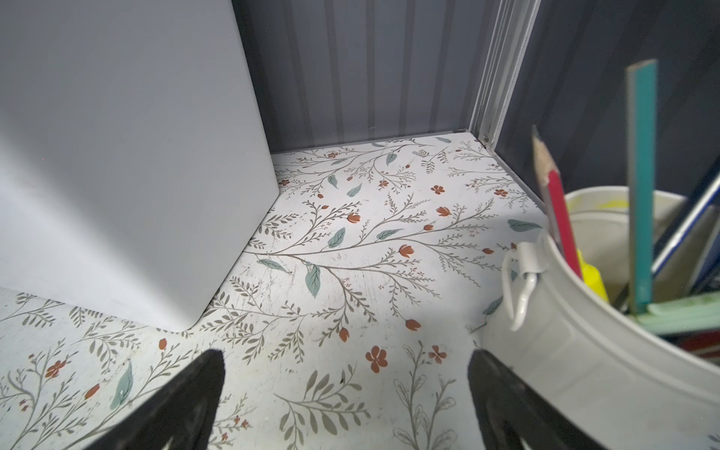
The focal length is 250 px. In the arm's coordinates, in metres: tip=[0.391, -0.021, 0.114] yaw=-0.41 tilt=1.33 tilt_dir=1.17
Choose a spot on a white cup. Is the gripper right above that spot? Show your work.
White cup: pixel (584, 351)
Spot straight below the gripper: (355, 434)
Error right in the picture ≈ 0.099 m
Error up in the picture ≈ 0.006 m
Picture right, in the arm's axes = (cos(yaw), sin(yaw)) = (cos(-0.41), sin(-0.41)) = (0.917, -0.399)
Picture up, in the arm's axes = (-sin(yaw), cos(yaw)) = (0.399, 0.917)
Move = error right · picture right + error up · picture up = 0.099 · (0.917, -0.399) + 0.006 · (0.399, 0.917) = (0.093, -0.034) m
Goal = tip + move = (0.391, -0.021) + (0.093, -0.034) = (0.484, -0.055) m
Length of the move = √(0.093² + (-0.034)²) = 0.099 m
Lined up (within 0.02 m)? 0.099 ≥ 0.02, so no
